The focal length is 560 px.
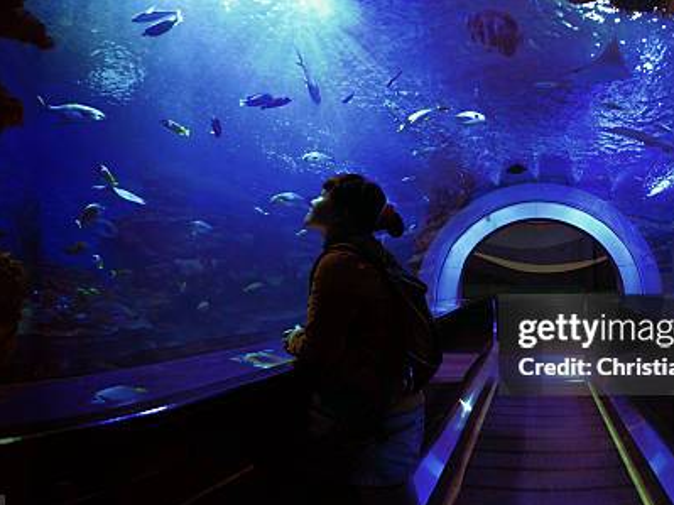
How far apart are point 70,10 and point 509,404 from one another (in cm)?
1813

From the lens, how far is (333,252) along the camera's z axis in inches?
66.3

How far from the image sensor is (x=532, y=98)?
1155cm

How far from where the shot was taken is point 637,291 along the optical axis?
47.9 feet

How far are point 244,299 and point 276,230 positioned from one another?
450 inches

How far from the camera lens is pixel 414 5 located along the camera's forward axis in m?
9.67

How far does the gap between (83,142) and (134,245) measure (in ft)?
31.2

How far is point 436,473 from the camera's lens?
3.40 meters

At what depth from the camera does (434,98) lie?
509 inches

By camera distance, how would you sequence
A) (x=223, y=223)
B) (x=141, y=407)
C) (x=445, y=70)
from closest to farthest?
(x=141, y=407) → (x=445, y=70) → (x=223, y=223)

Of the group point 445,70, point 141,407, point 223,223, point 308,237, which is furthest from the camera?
point 223,223

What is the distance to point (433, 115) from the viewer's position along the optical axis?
1378 cm

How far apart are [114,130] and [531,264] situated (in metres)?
26.1

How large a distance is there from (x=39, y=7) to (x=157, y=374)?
18314 millimetres

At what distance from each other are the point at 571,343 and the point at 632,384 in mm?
6469

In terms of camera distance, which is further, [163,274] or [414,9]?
[163,274]

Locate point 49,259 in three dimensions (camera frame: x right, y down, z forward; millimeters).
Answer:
(-15176, 363, 32310)

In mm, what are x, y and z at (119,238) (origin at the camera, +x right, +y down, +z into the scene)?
(-11112, -696, 30781)

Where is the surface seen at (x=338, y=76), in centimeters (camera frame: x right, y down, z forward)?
(8, -464, 1500)

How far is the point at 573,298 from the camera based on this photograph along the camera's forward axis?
15.2m

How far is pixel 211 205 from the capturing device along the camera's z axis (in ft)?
139

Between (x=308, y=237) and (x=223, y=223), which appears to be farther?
(x=223, y=223)

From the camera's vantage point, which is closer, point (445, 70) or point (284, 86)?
point (445, 70)
